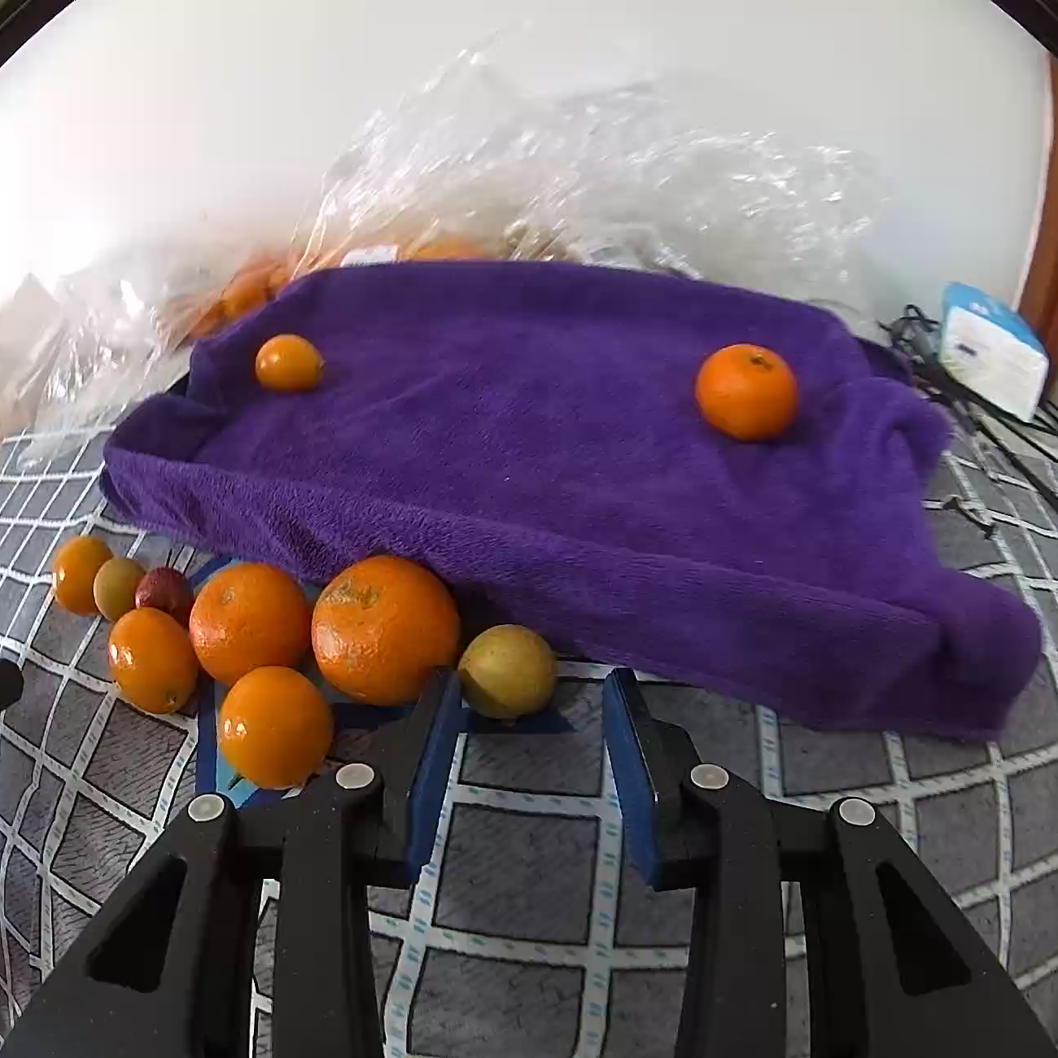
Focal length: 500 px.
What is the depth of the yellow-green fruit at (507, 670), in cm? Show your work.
Actual span ≈ 2.3 cm
Opposite edges: (495, 627), (520, 716)
Span in pixels = √((520 - 495)² + (716 - 627)²) = 92 px
Distance = focal length × actual span / span in pixels = 500 × 2.3 / 92 = 12.5 cm
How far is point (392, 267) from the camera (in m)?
0.271
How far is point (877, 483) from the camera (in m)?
0.142
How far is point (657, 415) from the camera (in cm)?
20.1
